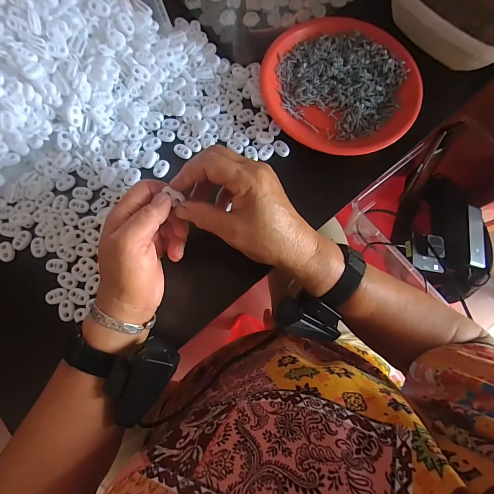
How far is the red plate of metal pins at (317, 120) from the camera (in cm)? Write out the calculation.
Edges: (260, 86), (423, 86)
Real size ≈ 20.6 cm
Size in pixels = 423 - 260 = 163 px
Focal length ≈ 300 px
Depth = focal length · real size / size in pixels = 300 · 20.6 / 163 = 37.9 cm
